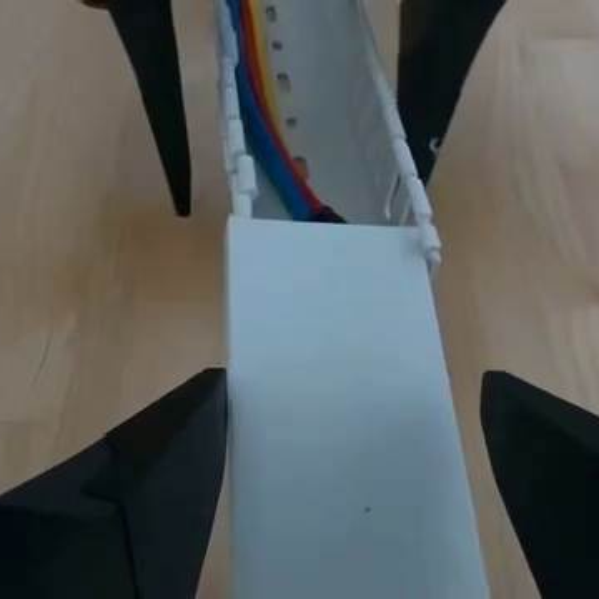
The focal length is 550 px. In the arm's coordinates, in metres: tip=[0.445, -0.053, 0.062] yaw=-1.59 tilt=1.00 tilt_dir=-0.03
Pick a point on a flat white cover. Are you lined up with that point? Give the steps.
Flat white cover: pixel (335, 416)
Spot straight below the gripper: (353, 396)
Gap right in the picture ≈ -0.004 m
Gap up in the picture ≈ -0.006 m
Picture right, in the arm's axes = (cos(yaw), sin(yaw)) = (cos(-1.59), sin(-1.59)) = (-0.019, -1.000)
Picture up, in the arm's axes = (-sin(yaw), cos(yaw)) = (1.000, -0.019)
Move = gap right × picture right + gap up × picture up = -0.004 × (-0.019, -1.000) + (-0.006) × (1.000, -0.019) = (-0.006, 0.004) m
New position = tip + move = (0.445, -0.053) + (-0.006, 0.004) = (0.439, -0.049) m
Distance to move = √((-0.006)² + 0.004²) = 0.007 m
Lined up (within 0.02 m)? 0.007 < 0.02, so yes
